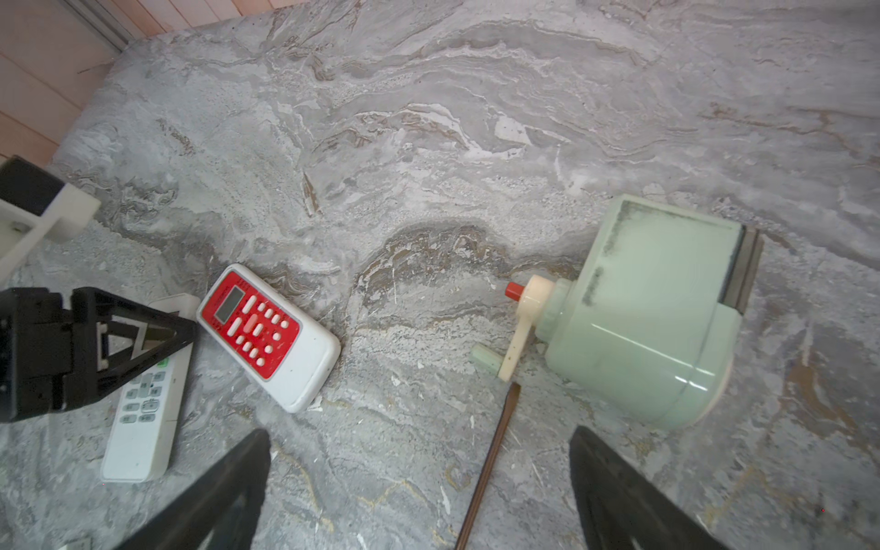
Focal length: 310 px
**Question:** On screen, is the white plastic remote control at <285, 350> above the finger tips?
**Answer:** Yes

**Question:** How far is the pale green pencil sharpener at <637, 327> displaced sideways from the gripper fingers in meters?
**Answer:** 0.093 metres to the right

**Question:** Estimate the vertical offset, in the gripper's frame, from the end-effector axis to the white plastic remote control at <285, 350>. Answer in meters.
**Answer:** 0.059 metres down

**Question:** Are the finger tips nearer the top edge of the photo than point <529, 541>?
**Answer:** Yes

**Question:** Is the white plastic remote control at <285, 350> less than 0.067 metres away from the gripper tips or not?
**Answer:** No

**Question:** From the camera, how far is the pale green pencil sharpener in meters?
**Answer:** 0.128 metres

